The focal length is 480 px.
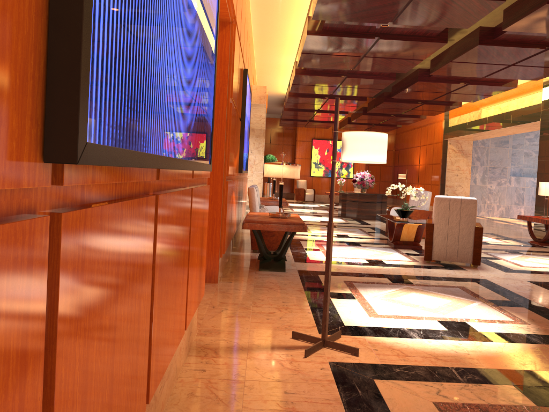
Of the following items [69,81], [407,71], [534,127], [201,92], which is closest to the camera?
[69,81]

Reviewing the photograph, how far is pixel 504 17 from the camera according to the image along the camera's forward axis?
652 centimetres

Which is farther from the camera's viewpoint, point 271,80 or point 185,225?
point 271,80

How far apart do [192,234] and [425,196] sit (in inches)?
308

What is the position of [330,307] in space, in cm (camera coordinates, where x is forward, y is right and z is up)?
(416, 49, -105)

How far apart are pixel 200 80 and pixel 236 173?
160 inches

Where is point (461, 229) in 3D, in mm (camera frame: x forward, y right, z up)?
(6467, 2543, -576)

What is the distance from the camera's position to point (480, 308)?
14.4 ft

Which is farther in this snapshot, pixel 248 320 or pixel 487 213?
pixel 487 213

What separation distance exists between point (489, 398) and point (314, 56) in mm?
6894

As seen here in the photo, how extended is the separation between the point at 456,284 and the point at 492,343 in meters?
2.01

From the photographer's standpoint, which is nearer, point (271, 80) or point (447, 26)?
point (447, 26)

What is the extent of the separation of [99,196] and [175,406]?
1.53 metres

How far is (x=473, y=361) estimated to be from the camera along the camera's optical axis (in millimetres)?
3044

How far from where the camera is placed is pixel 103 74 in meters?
0.91

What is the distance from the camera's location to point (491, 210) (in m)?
17.5

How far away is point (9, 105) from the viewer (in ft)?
2.23

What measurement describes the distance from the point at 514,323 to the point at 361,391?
82.2 inches

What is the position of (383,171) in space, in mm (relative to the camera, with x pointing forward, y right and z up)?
(24147, 5518, 765)

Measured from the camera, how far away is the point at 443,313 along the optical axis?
13.6ft

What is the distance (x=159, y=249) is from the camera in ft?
5.69

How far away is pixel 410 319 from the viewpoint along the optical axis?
3910 millimetres

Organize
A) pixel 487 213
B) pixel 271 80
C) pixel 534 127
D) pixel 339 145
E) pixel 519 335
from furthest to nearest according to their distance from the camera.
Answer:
1. pixel 339 145
2. pixel 487 213
3. pixel 271 80
4. pixel 534 127
5. pixel 519 335
